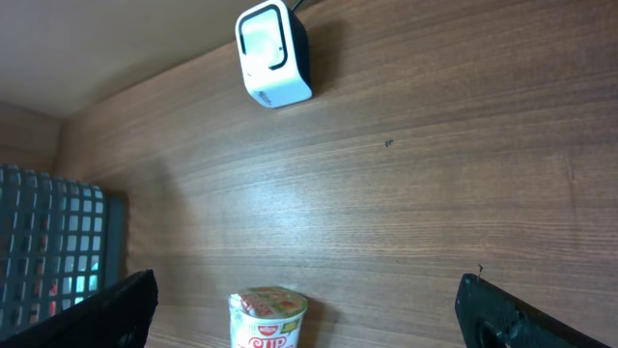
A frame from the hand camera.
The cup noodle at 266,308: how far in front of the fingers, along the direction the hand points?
Approximately 196 millimeters.
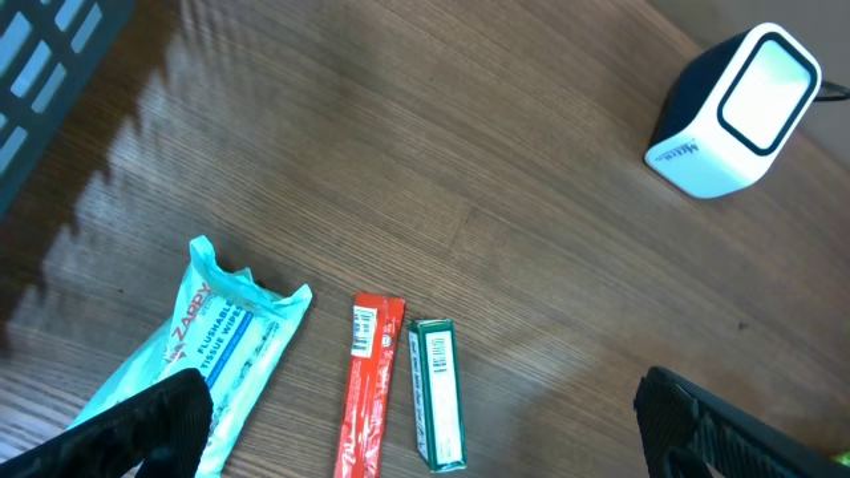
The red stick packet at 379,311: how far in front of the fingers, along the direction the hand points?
Approximately 174 millimeters.
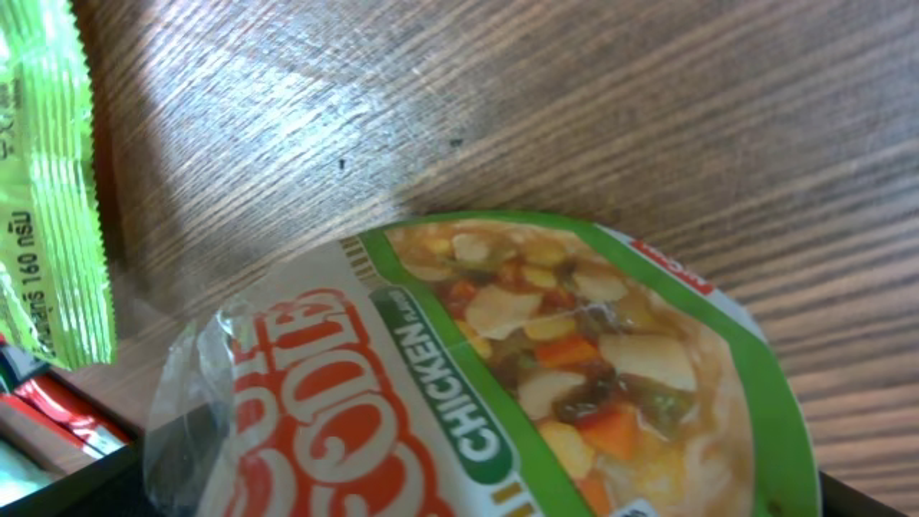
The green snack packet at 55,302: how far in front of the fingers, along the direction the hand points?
Approximately 45 millimeters.
